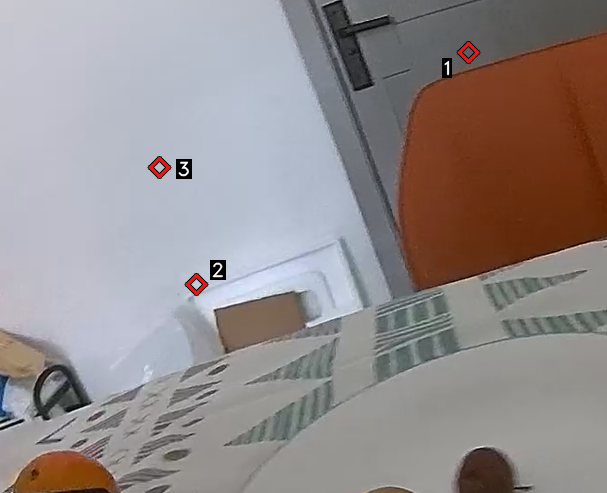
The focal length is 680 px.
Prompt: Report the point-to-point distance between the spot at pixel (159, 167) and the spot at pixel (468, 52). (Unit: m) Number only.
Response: 0.86

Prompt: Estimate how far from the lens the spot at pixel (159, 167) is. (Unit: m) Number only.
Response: 1.84

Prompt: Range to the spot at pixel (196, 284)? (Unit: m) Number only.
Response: 1.91

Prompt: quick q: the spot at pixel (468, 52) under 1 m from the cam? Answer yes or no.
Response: no

